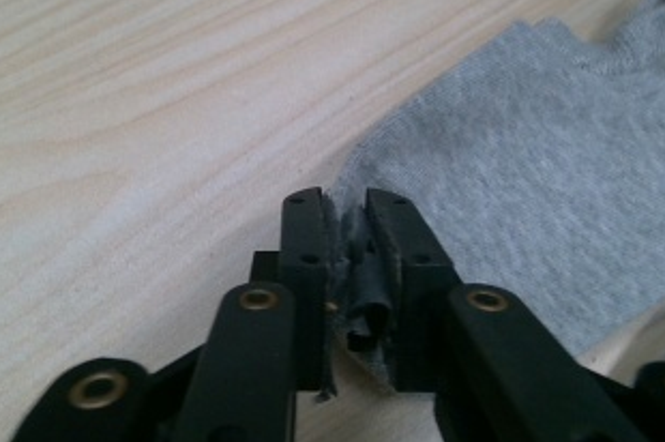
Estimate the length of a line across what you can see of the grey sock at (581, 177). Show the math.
True size ≈ 7.6 cm
Endpoints: (489, 45), (664, 295)
Size in the image = √((664 − 489)² + (295 − 45)²) = 305 px
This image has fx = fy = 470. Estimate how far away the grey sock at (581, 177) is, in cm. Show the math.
Distance from the camera = focal length × true size / size in the image = 470 × 7.6 / 305 = 11.7 cm
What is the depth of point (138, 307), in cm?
11.1
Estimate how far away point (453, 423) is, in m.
0.070
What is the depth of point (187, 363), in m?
0.067
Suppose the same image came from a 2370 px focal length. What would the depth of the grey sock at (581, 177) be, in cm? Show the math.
Distance from the camera = focal length × true size / size in the image = 2370 × 7.6 / 305 = 59.1 cm
